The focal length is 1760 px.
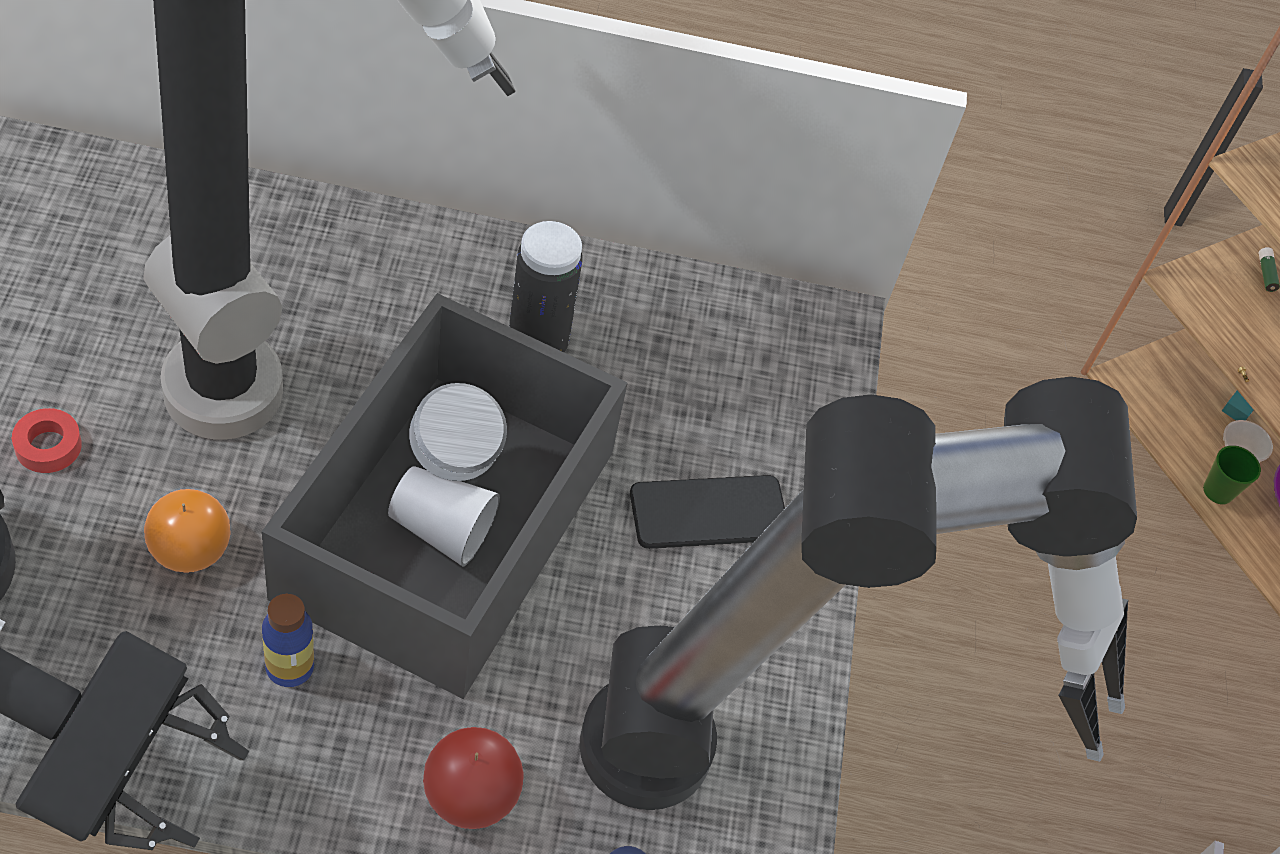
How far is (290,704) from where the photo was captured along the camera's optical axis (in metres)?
1.522

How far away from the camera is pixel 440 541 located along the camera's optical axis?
1.578 m

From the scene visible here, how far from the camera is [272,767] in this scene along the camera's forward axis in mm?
1488

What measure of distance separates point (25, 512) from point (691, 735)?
64.8 cm

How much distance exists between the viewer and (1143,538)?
265.4 cm

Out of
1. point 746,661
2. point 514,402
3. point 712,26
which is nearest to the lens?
point 746,661

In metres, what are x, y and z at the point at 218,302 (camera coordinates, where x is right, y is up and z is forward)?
(-0.363, 0.107, 1.512)

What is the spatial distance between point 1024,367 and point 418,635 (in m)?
1.570

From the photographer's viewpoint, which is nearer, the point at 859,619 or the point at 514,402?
the point at 514,402

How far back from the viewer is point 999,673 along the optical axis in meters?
2.489

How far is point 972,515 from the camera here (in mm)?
1191

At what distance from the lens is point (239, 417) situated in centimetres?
164.1

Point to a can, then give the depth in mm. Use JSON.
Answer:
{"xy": [458, 432], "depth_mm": 1578}

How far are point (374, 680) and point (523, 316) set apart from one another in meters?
0.387

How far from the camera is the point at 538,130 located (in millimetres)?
1786

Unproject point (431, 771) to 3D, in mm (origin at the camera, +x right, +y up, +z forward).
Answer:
(-171, -283, 1442)

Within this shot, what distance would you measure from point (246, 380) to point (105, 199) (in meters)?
0.311
